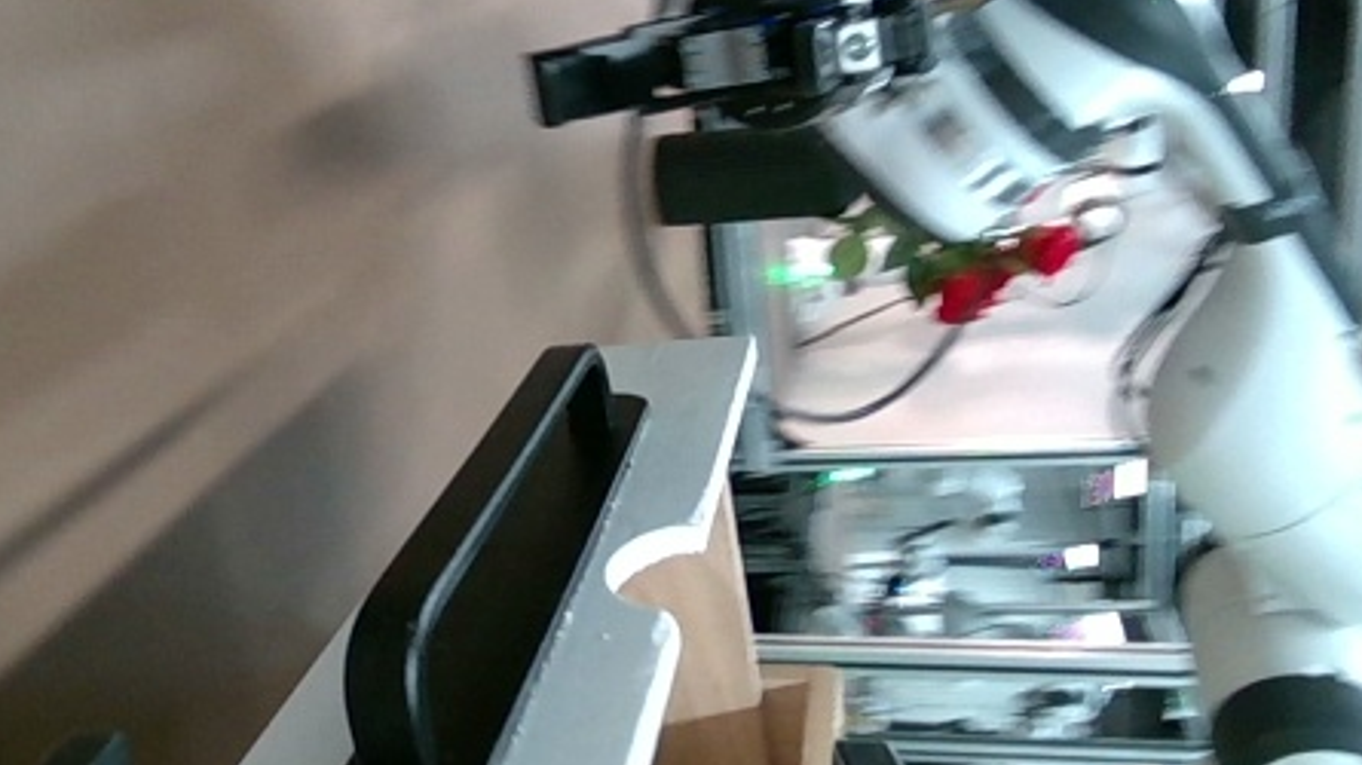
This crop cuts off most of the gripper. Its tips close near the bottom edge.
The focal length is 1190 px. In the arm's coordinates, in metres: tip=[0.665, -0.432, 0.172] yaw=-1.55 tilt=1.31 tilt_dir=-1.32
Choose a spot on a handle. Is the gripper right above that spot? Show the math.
Handle: pixel (475, 622)
Going straight down, the gripper lands: left of the image
Offset right in the image ≈ 0.049 m
Offset up in the image ≈ 0.012 m
Image right, in the arm's axes = (cos(yaw), sin(yaw)) = (cos(-1.55), sin(-1.55)) = (0.021, -1.000)
Image up, in the arm's axes = (-sin(yaw), cos(yaw)) = (1.000, 0.021)
Move = offset right * image right + offset up * image up = 0.049 * (0.021, -1.000) + 0.012 * (1.000, 0.021) = (0.013, -0.049) m
Goal = tip + move = (0.665, -0.432) + (0.013, -0.049) = (0.678, -0.481) m
Distance to move = sqrt(0.013^2 + (-0.049)^2) = 0.051 m
Lined up (within 0.02 m)? 0.051 >= 0.02, so no
